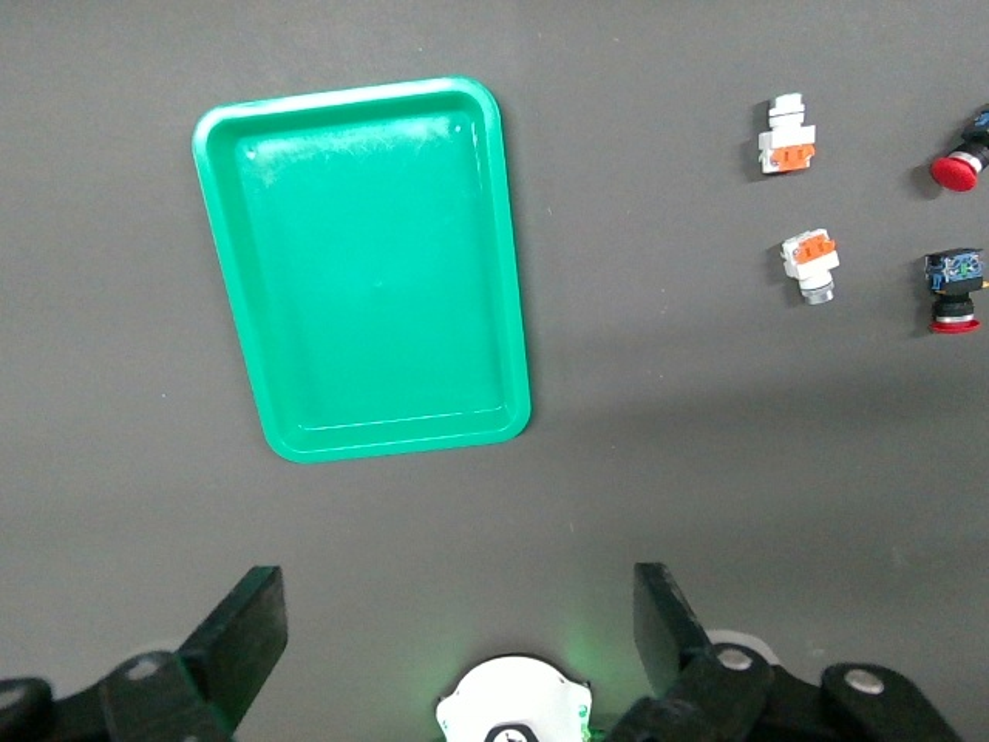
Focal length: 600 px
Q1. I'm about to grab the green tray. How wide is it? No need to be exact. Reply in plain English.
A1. Roughly 26 centimeters.

